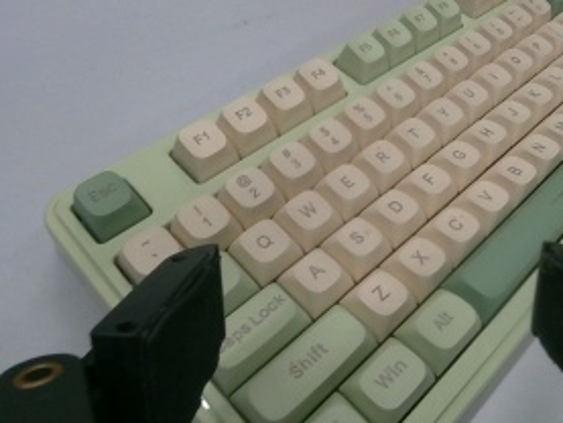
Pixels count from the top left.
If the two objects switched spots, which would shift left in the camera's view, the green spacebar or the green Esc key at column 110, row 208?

the green spacebar

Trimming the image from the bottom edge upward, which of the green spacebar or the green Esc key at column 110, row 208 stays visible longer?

the green Esc key

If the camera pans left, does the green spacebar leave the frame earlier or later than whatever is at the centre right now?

earlier

